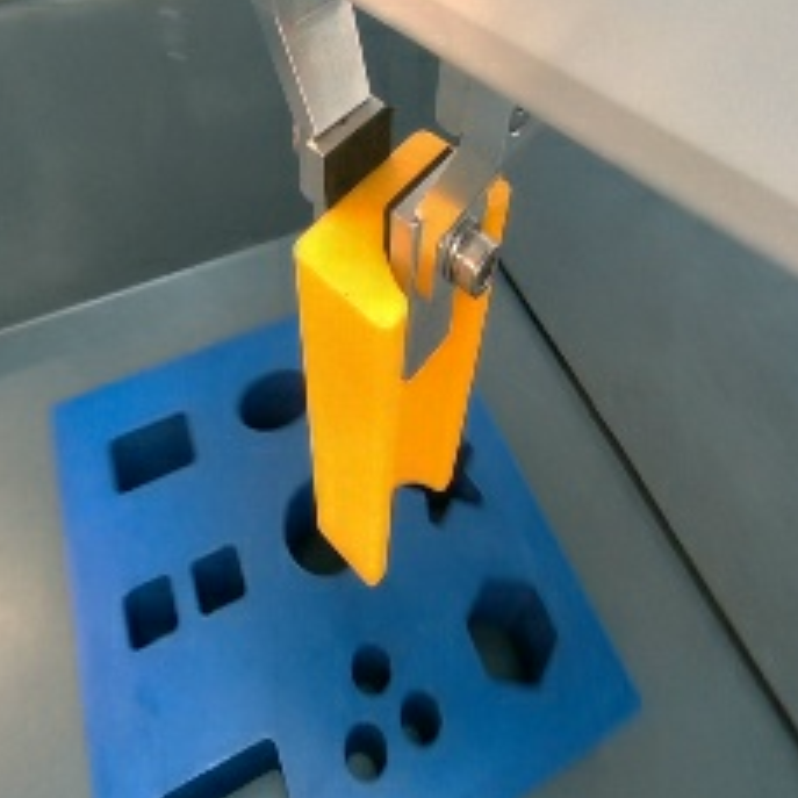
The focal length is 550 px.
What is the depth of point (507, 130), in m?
0.096
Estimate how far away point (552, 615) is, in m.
0.258
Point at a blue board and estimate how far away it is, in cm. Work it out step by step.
Pixel: (235, 663)
Edges: (78, 624), (570, 571)
Size in pixels = sqrt((570 - 78)^2 + (624 - 571)^2) = 495 px
Physical size ≈ 23.4 cm
Distance from the camera = focal length * physical size / size in pixels = 550 * 23.4 / 495 = 26.0 cm
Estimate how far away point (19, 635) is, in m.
0.292
